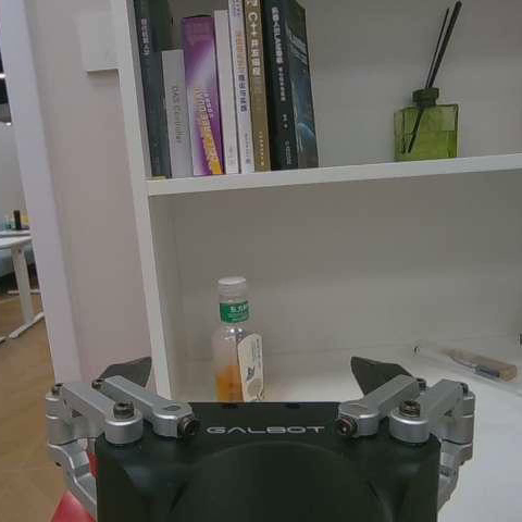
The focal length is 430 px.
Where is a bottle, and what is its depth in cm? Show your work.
Pixel: (236, 347)
Edges: (212, 340), (261, 338)
Span in the image = sqrt((261 - 212)^2 + (340 - 338)^2) = 49 px
Real span ≈ 6.9 cm
Distance from the camera = focal length * real span / span in the image = 430 * 6.9 / 49 = 60.6 cm
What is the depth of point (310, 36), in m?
0.705
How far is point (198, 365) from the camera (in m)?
0.797
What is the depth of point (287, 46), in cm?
55.6
